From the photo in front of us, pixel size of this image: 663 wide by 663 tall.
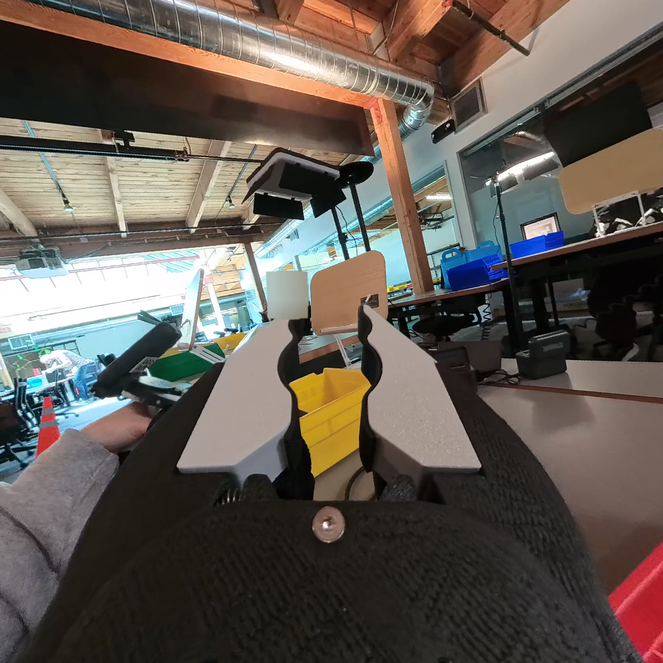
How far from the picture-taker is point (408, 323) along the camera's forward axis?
3.84 m

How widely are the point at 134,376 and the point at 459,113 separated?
4.69 m

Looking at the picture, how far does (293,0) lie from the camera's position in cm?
200.3

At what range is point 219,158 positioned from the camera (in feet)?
11.30

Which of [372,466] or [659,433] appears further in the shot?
[659,433]

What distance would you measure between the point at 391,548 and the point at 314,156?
5464mm

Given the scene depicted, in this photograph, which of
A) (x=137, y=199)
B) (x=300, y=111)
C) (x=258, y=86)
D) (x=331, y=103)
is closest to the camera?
(x=258, y=86)

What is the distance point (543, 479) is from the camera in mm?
61

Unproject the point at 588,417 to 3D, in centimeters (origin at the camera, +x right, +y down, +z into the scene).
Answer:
(37.4, 12.5, 40.5)

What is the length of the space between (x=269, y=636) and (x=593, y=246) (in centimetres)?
183.0

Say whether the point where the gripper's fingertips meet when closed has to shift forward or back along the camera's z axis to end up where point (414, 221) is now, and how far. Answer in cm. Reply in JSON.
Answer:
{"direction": "forward", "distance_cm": 297.8}

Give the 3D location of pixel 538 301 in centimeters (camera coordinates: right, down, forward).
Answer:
(139.3, -19.9, 187.1)

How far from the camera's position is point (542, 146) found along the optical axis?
315.1cm

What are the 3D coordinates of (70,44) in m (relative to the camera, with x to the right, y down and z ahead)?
(-1.631, -1.793, 1.739)

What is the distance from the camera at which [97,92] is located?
180.6 centimetres

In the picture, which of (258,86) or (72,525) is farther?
(258,86)

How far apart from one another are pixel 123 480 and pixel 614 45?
437.9cm

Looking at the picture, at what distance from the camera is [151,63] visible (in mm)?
1954

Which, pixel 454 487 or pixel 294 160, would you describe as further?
pixel 294 160

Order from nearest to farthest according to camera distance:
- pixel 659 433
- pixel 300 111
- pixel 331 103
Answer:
pixel 659 433 < pixel 300 111 < pixel 331 103

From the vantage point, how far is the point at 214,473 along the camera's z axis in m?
0.06

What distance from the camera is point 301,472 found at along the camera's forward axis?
13.74 inches

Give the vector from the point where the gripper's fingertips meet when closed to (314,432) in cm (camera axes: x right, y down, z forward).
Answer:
(-2.6, 16.6, 26.8)

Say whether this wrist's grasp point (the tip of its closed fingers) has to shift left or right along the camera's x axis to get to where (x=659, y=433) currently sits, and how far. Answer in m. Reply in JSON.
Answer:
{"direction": "right", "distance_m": 0.400}

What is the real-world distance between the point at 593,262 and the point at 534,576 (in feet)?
6.05

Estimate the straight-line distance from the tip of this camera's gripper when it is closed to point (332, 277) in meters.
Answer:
0.83

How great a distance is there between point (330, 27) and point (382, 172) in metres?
2.25
